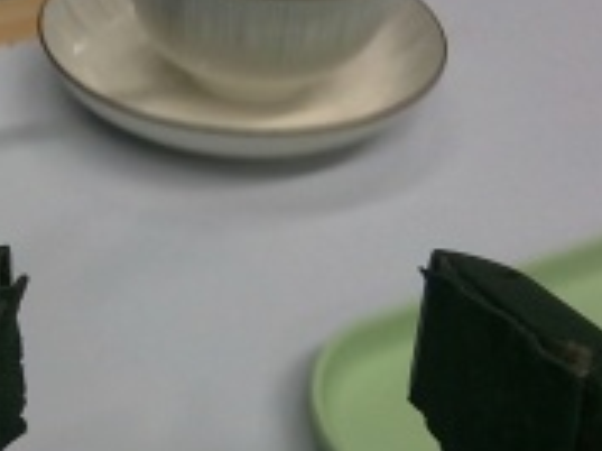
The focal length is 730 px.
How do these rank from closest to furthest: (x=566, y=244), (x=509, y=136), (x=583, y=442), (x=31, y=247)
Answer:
(x=583, y=442) < (x=31, y=247) < (x=566, y=244) < (x=509, y=136)

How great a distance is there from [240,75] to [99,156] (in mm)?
67

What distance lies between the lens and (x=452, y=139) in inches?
13.62

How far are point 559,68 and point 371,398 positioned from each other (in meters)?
0.249

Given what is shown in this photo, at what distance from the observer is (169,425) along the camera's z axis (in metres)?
0.210

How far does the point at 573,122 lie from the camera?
1.213 ft

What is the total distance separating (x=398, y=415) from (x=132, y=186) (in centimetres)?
13.6

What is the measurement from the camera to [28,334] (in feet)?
0.736

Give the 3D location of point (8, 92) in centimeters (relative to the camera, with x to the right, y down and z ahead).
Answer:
(-13.5, -6.2, 32.4)

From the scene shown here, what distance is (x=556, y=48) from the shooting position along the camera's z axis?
42.5 centimetres

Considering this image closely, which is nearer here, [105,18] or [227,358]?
[227,358]

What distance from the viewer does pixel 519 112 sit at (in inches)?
14.56

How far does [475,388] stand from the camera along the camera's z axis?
94 millimetres

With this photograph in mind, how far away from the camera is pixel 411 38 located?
0.355m

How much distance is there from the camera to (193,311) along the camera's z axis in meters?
0.244

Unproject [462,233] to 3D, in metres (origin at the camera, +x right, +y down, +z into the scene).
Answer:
(0.060, 0.004, 0.298)

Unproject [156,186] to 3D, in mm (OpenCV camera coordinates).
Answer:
(-58, -16, 290)

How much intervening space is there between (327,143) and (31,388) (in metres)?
0.148

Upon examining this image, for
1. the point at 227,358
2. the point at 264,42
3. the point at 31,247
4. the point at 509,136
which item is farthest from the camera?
the point at 509,136

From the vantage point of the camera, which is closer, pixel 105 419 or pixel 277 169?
pixel 105 419

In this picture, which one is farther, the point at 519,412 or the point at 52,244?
the point at 52,244

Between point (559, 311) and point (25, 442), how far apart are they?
15.9 centimetres
